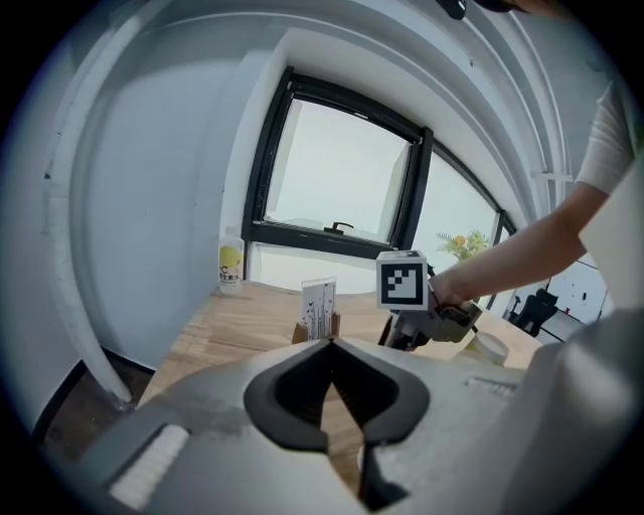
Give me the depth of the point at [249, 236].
65.9 cm

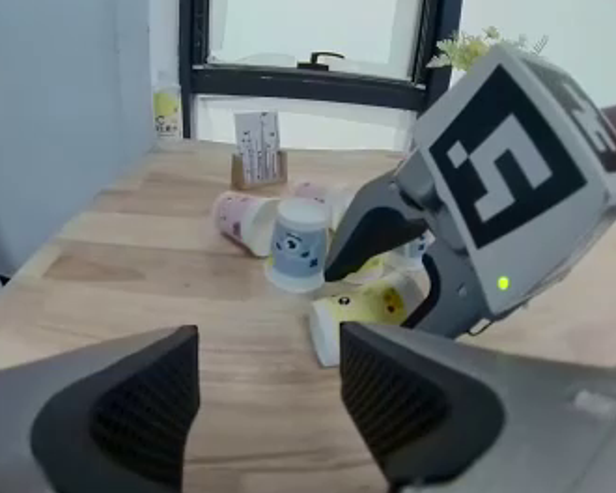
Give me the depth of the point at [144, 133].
61.8 cm

